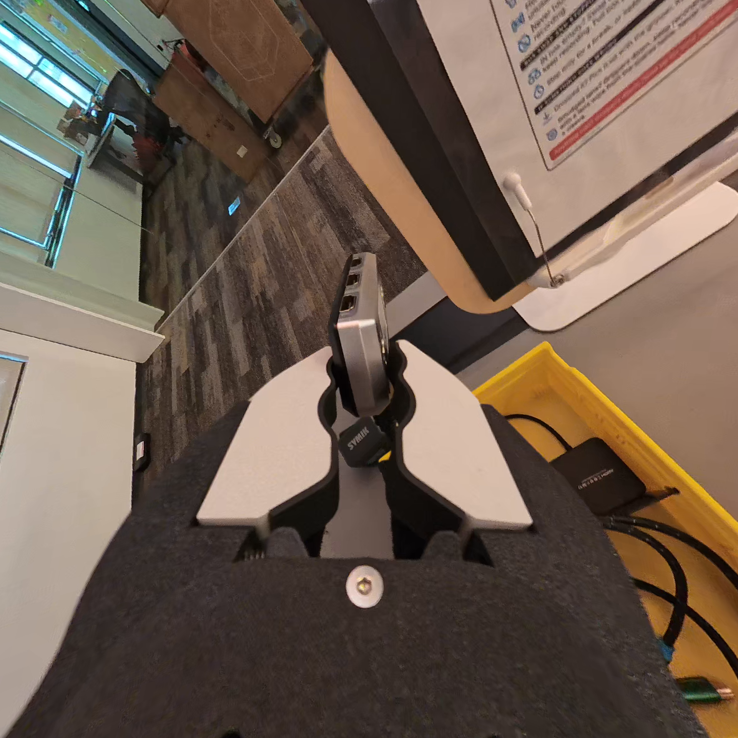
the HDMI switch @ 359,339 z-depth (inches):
4.2
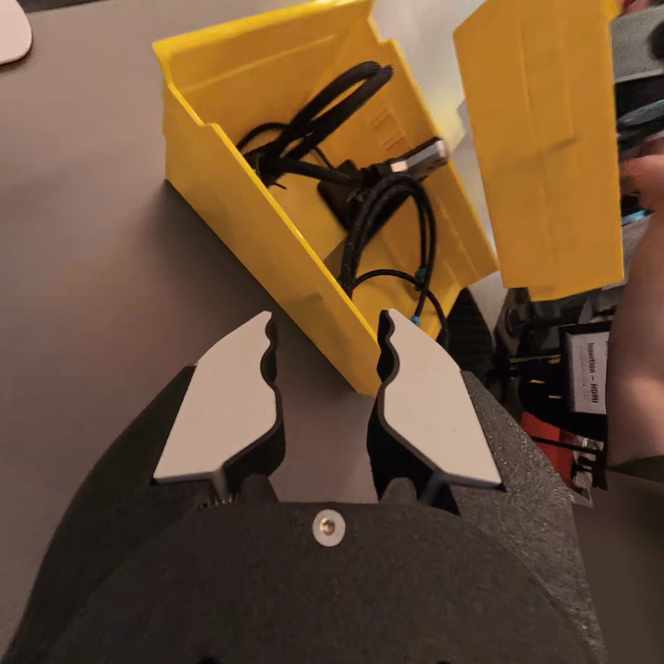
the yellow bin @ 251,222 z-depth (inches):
7.0
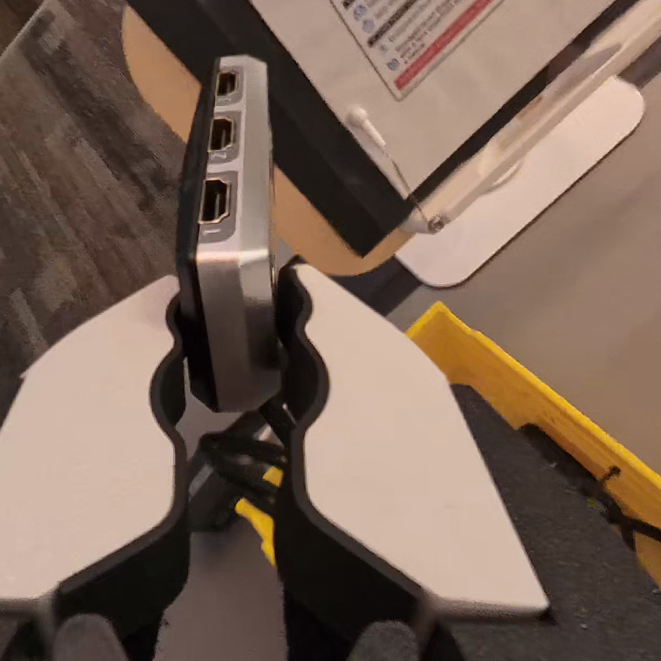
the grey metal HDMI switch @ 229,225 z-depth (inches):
4.2
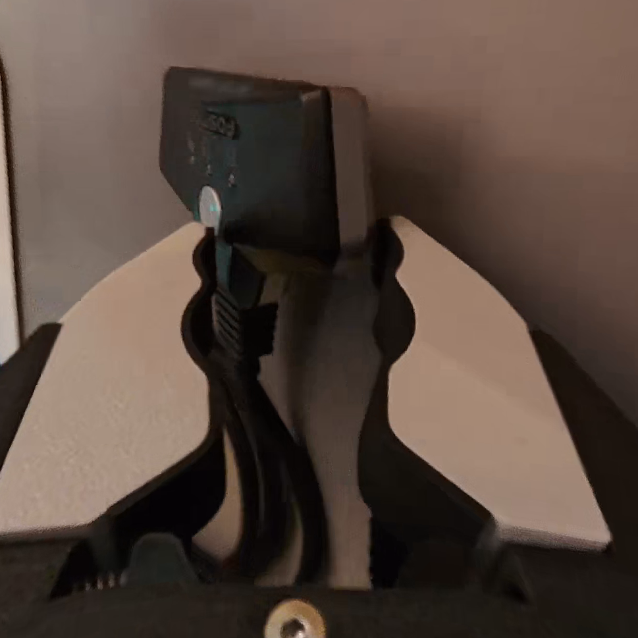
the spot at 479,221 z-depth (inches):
5.0
